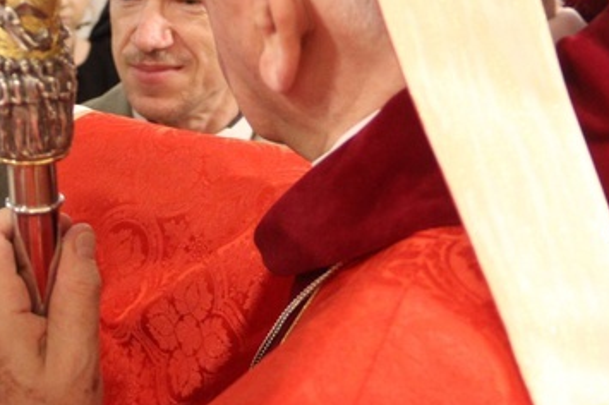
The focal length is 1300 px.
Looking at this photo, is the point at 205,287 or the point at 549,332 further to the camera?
the point at 205,287

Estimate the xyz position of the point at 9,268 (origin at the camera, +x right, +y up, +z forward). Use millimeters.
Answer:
(-301, -67, 1329)

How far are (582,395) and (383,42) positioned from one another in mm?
365

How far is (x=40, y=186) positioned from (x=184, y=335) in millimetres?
341

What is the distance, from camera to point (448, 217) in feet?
3.90

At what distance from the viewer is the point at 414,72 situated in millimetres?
1123

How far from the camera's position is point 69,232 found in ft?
4.51

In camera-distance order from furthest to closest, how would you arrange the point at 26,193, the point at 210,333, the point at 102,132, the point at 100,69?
the point at 100,69 → the point at 102,132 → the point at 210,333 → the point at 26,193

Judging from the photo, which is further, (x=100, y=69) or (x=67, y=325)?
(x=100, y=69)

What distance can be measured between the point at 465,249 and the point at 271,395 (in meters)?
0.22

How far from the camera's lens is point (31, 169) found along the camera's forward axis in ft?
4.24

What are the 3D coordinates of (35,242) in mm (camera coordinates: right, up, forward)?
(-276, -41, 1334)

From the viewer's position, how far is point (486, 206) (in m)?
1.11

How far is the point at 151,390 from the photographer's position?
61.6 inches

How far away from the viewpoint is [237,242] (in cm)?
164

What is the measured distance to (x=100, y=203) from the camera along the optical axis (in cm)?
176

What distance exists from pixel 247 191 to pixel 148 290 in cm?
20

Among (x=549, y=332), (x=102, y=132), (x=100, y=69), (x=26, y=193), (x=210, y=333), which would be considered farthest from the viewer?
(x=100, y=69)

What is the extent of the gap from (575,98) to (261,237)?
1.08 ft

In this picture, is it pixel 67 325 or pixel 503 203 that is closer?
pixel 503 203

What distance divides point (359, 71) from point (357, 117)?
0.05 meters

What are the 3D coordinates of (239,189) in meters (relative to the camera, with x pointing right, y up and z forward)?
(-0.09, 0.02, 1.74)

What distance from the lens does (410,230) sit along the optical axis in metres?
1.19
